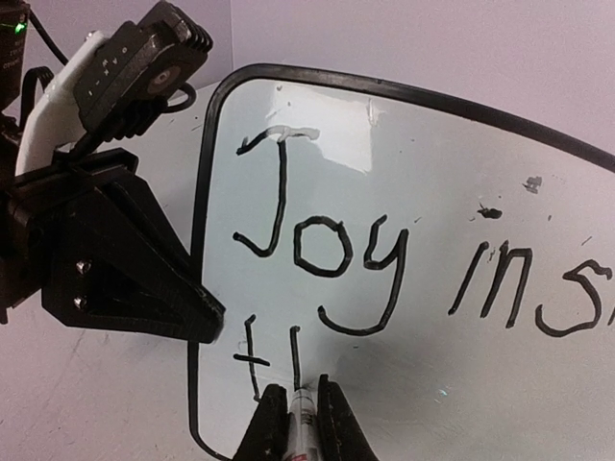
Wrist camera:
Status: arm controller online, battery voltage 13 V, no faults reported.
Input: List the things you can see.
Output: whiteboard, marker, robot arm, gripper fingers, wall
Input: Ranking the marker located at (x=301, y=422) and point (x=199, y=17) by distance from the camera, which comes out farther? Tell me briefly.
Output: Looking at the marker located at (x=301, y=422) and point (x=199, y=17), the one further back is point (x=199, y=17).
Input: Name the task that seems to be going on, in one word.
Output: Writing
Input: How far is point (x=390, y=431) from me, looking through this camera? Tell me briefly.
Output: The camera sees point (x=390, y=431) at a depth of 12.2 cm.
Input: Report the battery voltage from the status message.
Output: The battery voltage is 13 V.
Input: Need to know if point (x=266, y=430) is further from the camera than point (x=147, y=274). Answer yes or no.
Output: No
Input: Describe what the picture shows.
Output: A gripper holds a marker against a whiteboard with black handwriting on it, while part of another black robot arm is visible on the left.
